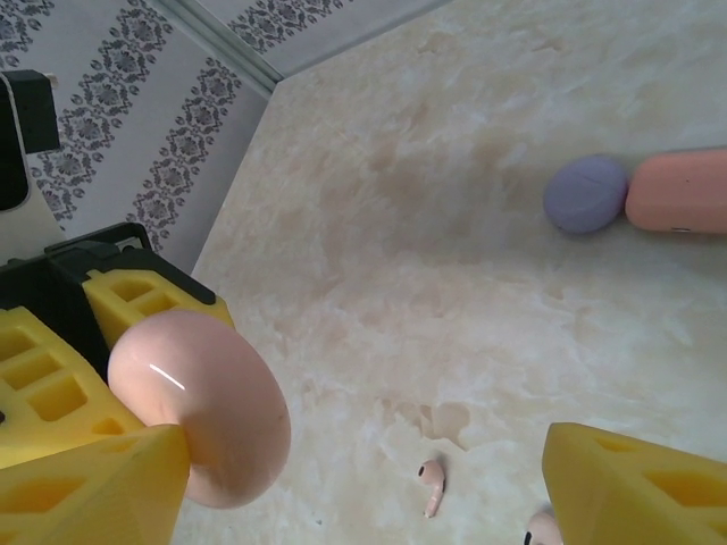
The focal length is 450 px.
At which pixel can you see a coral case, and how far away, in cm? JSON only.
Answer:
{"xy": [678, 190], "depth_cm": 23.2}

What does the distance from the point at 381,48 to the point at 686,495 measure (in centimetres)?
58.7

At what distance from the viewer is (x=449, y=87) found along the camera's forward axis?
0.434 metres

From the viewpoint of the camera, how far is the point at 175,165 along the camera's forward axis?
0.731m

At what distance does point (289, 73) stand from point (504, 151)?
56.3 cm

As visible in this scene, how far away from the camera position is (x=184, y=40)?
724mm

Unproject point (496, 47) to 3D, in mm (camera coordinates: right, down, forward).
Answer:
(123, -212, 408)

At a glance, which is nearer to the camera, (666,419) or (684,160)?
(666,419)

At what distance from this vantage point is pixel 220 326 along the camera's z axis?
0.101m

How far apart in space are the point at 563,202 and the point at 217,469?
0.254 metres

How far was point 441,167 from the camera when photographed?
1.297 ft

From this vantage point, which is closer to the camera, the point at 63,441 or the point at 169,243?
the point at 63,441

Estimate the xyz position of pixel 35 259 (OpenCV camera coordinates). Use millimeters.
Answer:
(-103, -6, 139)

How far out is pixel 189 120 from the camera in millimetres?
740

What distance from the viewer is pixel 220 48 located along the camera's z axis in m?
0.751

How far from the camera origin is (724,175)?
220mm

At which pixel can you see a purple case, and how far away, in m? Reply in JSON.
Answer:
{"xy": [585, 193], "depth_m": 0.268}

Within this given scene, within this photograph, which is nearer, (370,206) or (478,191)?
(478,191)

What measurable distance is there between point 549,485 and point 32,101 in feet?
0.570
